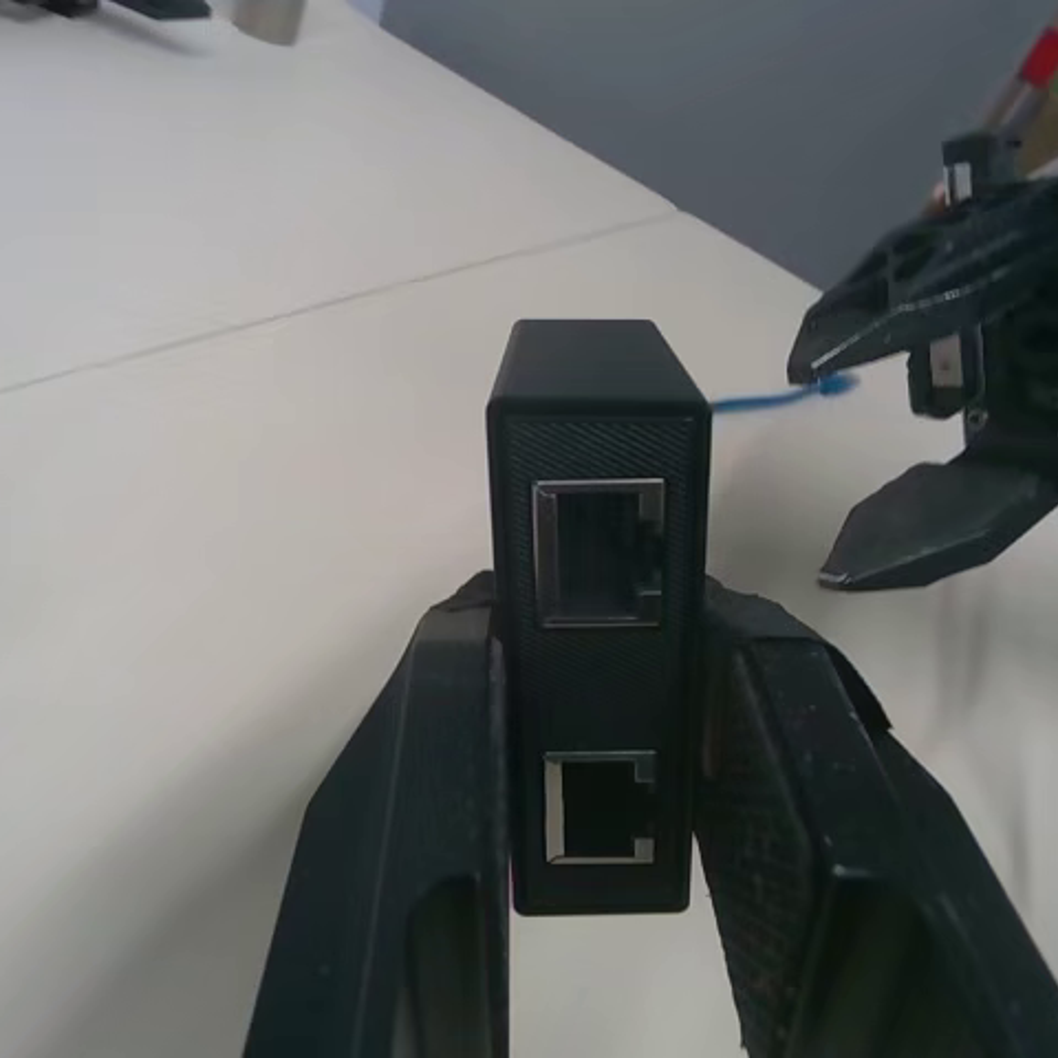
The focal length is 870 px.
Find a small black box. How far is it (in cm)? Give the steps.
Position in the image: (596, 417)
Endpoints: (499, 617), (699, 617)
Size in pixels = 699 - 499 = 200 px
True size: about 1.8 cm
Distance from the camera = focal length * true size / size in pixels = 870 * 1.8 / 200 = 7.8 cm
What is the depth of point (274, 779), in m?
0.193
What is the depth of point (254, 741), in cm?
19.8
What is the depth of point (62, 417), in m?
0.252
